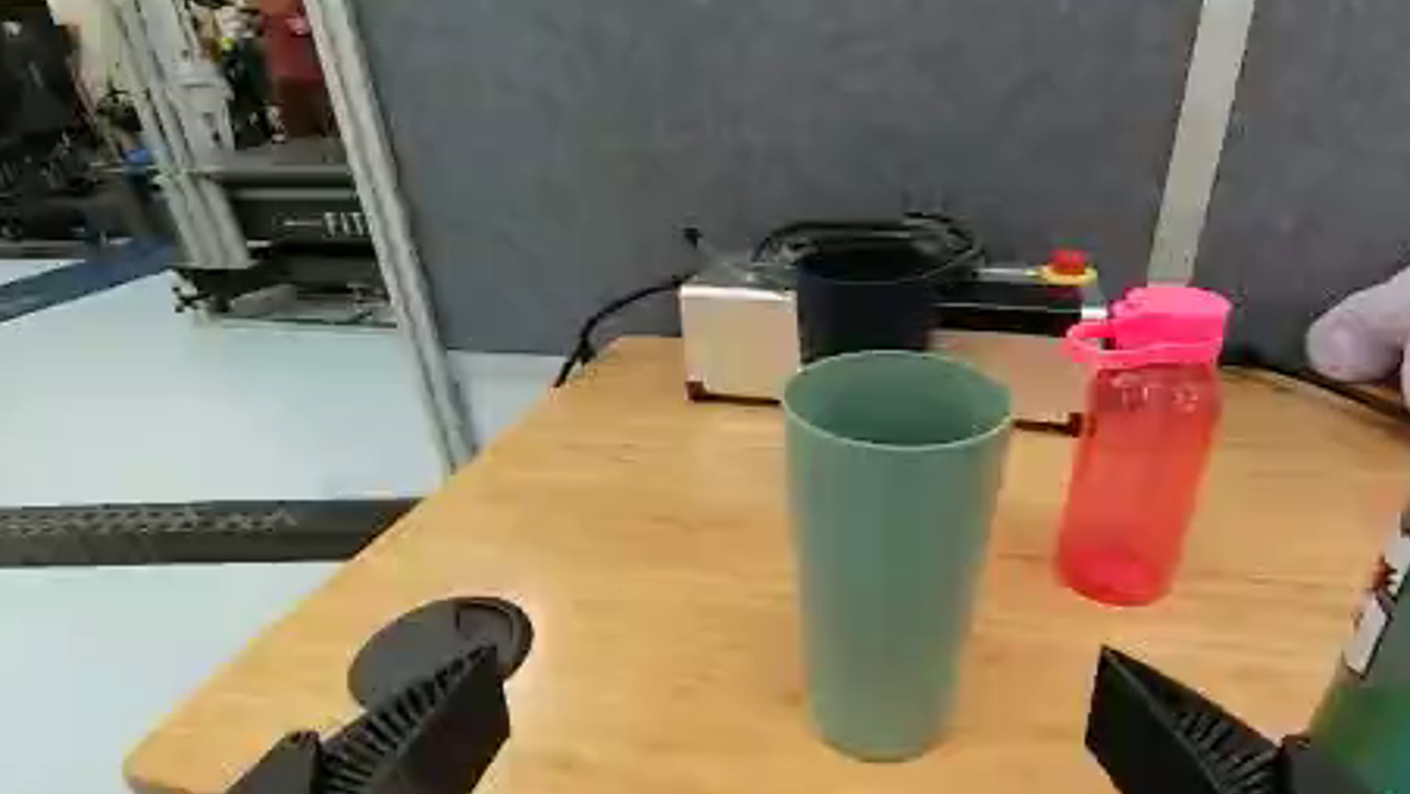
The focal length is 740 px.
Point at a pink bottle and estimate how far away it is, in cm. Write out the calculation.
Pixel: (1145, 467)
Opposite edges: (1123, 606), (1152, 285)
Apparent size = sqrt((1152 - 1123)**2 + (606 - 285)**2) = 322 px
Physical size ~ 17.7 cm
Distance = focal length * physical size / apparent size = 740 * 17.7 / 322 = 40.7 cm
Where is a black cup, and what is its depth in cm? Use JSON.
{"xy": [864, 298], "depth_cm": 41.8}
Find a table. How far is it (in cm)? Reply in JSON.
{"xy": [633, 733], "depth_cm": 35.8}
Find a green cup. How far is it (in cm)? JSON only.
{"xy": [892, 573], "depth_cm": 27.6}
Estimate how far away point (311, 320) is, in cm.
309.2
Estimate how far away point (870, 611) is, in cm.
29.0
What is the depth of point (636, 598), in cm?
44.3
